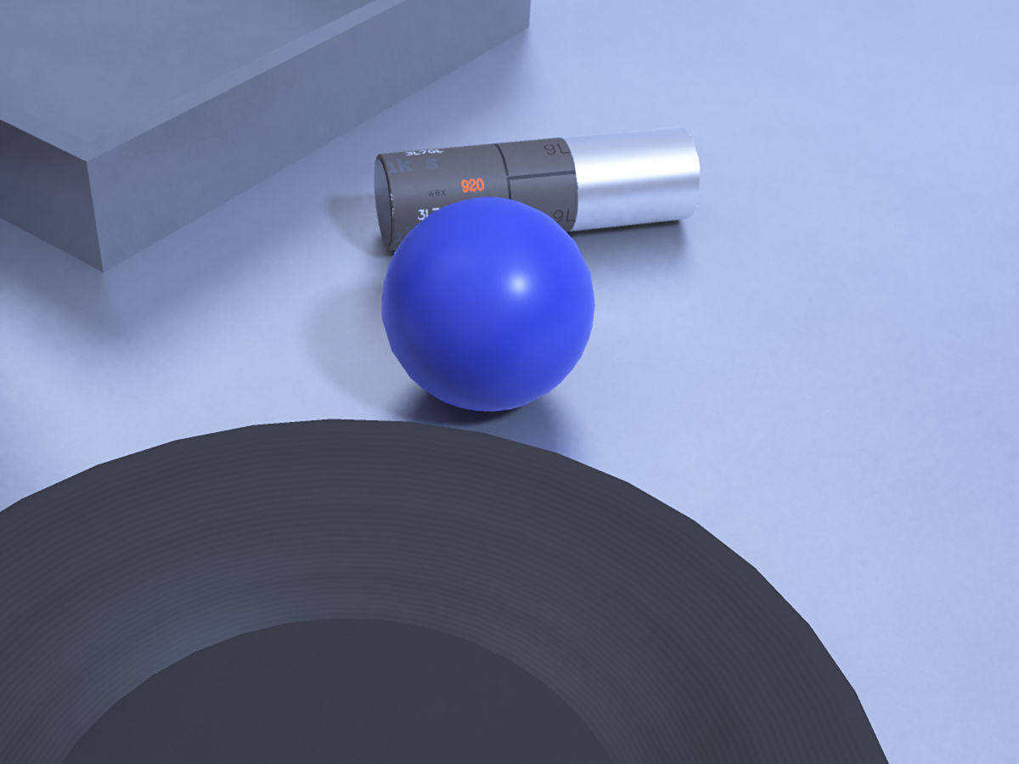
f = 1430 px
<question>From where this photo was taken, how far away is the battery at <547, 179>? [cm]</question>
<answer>30.9 centimetres</answer>
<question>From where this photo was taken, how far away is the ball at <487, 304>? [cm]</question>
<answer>24.9 centimetres</answer>
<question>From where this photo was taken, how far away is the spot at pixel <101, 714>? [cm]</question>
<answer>21.1 centimetres</answer>
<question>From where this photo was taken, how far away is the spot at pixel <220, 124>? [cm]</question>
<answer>31.5 centimetres</answer>
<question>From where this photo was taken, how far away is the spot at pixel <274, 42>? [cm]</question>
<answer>38.4 centimetres</answer>
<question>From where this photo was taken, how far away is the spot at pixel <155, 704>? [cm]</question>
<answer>21.3 centimetres</answer>
